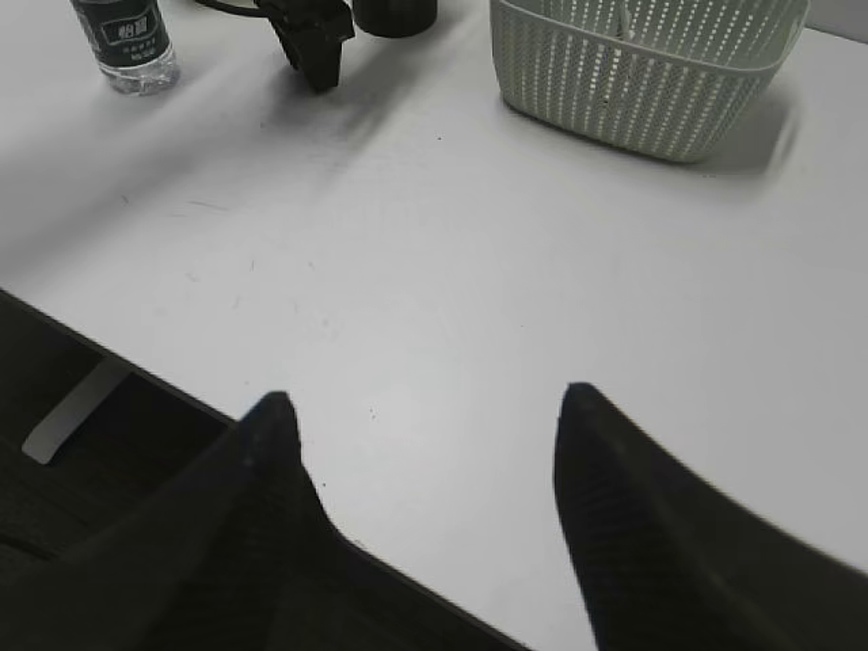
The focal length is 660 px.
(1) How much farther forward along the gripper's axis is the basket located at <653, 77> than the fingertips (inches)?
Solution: Around 13.9 in
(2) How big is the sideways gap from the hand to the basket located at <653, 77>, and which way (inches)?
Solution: 6.0 in to the right
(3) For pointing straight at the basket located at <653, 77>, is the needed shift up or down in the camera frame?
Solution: Up
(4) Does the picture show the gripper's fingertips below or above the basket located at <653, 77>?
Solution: Below
